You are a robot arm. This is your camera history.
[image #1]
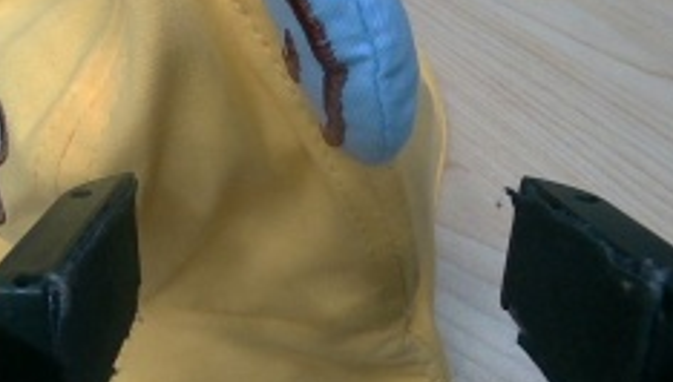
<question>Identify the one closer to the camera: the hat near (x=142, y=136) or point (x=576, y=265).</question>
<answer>point (x=576, y=265)</answer>
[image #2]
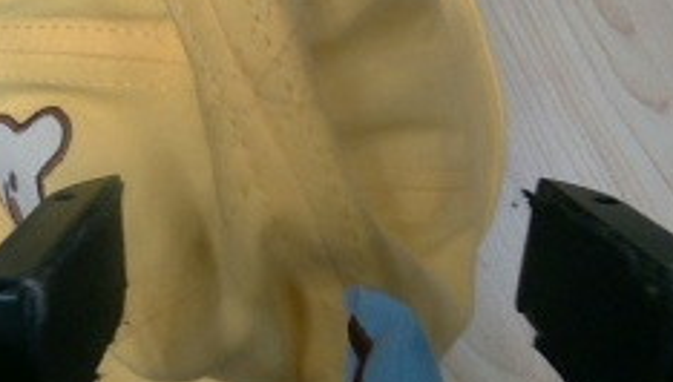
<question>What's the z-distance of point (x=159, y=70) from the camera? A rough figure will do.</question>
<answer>~5 in</answer>
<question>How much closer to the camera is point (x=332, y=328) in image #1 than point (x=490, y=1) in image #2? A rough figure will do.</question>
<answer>3 in</answer>
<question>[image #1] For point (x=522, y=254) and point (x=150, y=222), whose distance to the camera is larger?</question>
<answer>point (x=150, y=222)</answer>
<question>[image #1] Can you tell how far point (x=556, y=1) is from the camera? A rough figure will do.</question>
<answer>~11 in</answer>
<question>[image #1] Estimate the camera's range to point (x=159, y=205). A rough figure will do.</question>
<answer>~5 in</answer>
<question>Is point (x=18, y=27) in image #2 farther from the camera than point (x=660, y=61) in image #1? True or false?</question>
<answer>false</answer>
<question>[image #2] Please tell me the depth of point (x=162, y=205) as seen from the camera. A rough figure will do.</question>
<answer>~5 in</answer>
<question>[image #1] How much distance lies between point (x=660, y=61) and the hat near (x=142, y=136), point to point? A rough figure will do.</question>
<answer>~9 in</answer>
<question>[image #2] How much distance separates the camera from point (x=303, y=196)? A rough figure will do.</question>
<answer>~4 in</answer>
